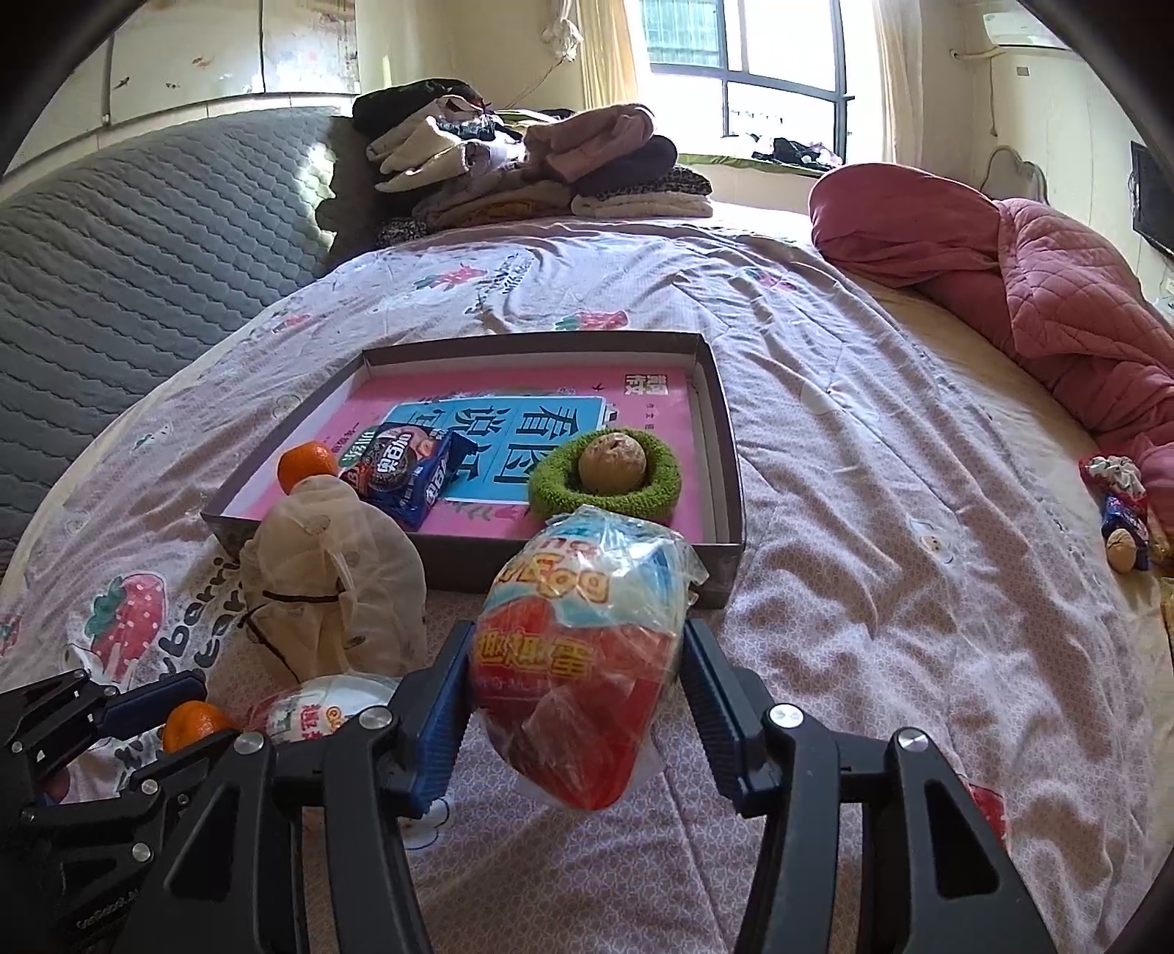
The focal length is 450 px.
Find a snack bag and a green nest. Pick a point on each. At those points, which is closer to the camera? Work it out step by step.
Snack bag: at (577, 641), depth ~ 8.7 cm
Green nest: at (556, 492), depth ~ 20.0 cm
Depths: 8.7 < 20.0
Closer to the camera: snack bag
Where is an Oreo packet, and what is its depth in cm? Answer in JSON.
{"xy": [405, 468], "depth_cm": 22.0}
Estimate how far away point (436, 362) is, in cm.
36.3
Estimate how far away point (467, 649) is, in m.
0.102
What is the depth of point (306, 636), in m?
0.131
